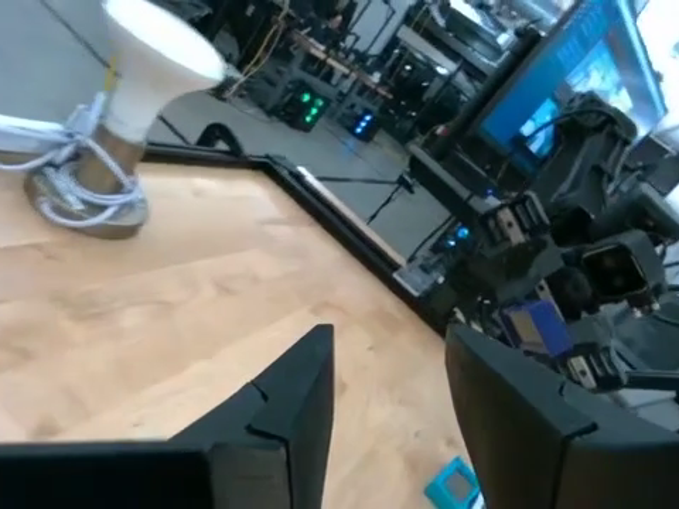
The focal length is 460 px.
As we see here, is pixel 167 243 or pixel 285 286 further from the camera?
pixel 285 286

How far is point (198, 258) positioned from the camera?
17.98 inches

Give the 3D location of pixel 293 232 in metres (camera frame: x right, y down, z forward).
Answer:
(-0.065, -0.031, 0.656)

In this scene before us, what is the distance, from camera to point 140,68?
0.33 metres

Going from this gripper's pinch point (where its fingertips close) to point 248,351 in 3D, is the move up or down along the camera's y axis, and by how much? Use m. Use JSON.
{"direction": "down", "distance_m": 0.063}

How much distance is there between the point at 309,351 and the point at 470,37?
16.987 feet

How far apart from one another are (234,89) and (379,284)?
13.795 ft

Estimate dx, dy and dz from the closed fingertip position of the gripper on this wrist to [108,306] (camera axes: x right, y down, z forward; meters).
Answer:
(-0.181, 0.018, 0.227)

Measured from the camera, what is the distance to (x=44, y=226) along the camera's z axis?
357 mm

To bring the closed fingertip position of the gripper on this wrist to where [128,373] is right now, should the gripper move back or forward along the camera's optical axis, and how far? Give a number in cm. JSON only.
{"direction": "forward", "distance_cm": 19.1}

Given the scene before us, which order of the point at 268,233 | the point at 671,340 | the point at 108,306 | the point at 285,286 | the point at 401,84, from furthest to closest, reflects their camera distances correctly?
the point at 401,84, the point at 671,340, the point at 268,233, the point at 285,286, the point at 108,306

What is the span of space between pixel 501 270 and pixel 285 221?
354 mm

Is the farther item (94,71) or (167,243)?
(94,71)

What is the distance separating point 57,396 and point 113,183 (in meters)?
0.19

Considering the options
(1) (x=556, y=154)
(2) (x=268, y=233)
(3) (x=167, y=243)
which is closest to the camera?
(3) (x=167, y=243)

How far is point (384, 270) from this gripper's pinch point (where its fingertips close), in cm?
60.5

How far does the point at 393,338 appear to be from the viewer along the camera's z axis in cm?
59.0

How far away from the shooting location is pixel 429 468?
42.1 centimetres

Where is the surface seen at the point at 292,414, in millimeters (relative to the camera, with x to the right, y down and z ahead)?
(-7, 23, 65)

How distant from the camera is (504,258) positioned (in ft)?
1.30

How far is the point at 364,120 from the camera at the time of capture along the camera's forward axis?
5.01 meters

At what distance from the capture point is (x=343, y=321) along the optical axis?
54.2 centimetres

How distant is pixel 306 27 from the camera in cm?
440.8

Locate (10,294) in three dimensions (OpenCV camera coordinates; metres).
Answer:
(-0.210, 0.026, 0.292)

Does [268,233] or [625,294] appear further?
[268,233]

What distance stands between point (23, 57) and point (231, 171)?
2499 mm

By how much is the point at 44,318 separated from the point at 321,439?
280mm
